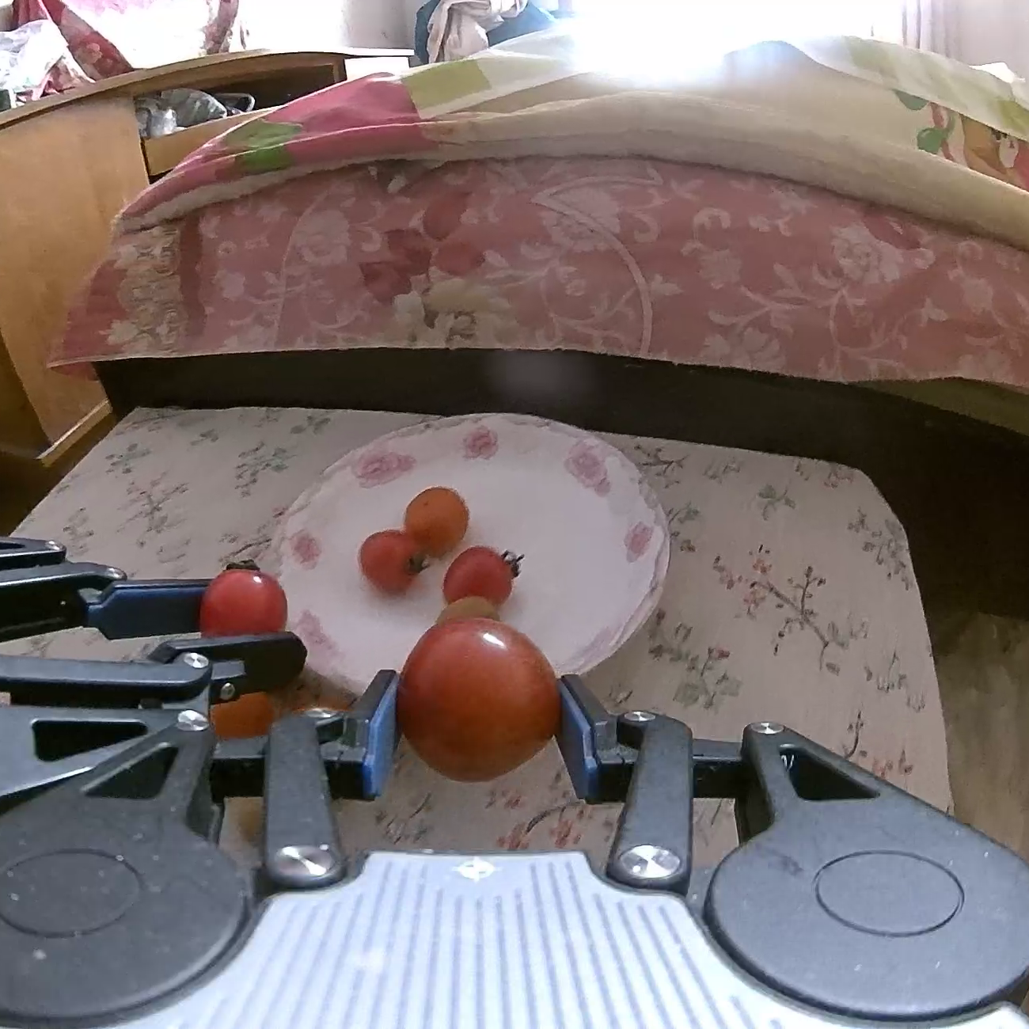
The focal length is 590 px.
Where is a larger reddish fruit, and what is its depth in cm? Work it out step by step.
Location: (476, 705)
Edge pixels: (426, 632), (523, 761)
Apparent span = √((523 - 426)² + (761 - 632)²) = 161 px
True span ≈ 3.7 cm
Depth = focal length × true span / apparent span = 590 × 3.7 / 161 = 13.6 cm
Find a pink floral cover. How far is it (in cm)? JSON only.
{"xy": [612, 255], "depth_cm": 29.2}
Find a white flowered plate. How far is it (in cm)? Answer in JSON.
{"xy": [546, 491], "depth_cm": 30.8}
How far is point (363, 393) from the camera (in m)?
0.392
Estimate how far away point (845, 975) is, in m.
0.033
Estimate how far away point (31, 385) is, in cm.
65.5
